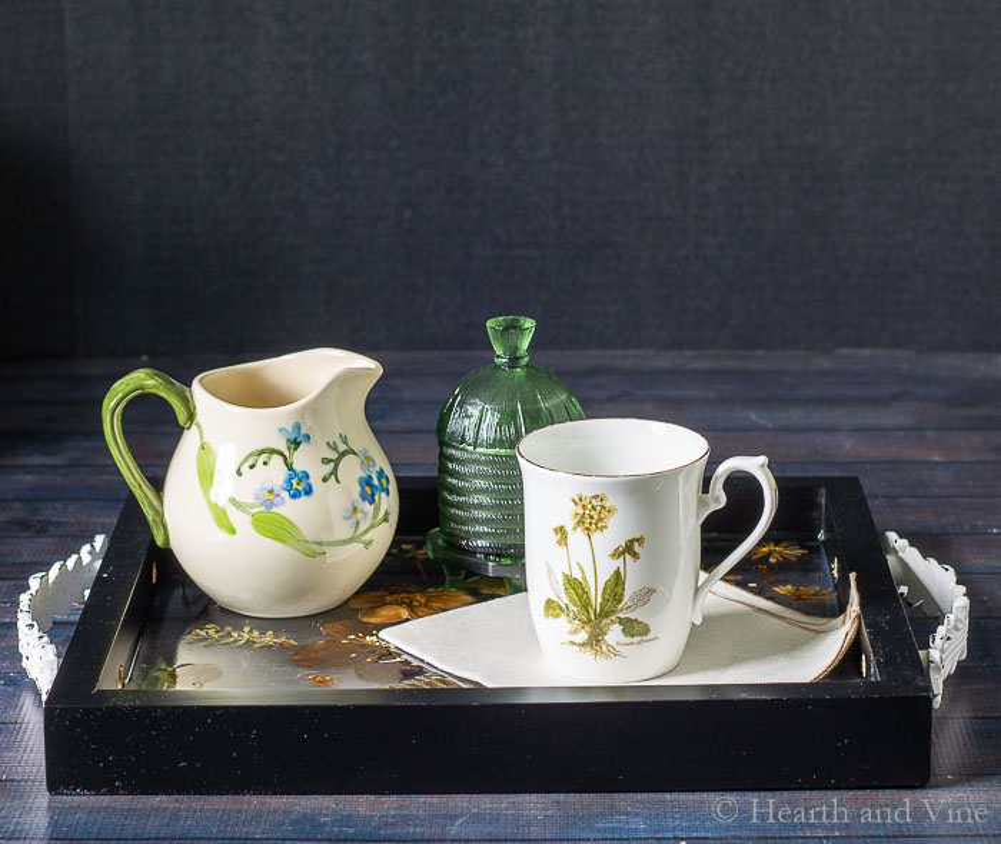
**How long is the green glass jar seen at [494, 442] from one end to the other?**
about 115mm

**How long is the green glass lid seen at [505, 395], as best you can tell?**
about 69mm

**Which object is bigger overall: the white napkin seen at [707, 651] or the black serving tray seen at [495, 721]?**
the black serving tray

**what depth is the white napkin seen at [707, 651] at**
about 944mm

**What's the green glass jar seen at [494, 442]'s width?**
about 69mm

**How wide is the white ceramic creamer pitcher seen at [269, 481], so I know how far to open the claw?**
about 133mm

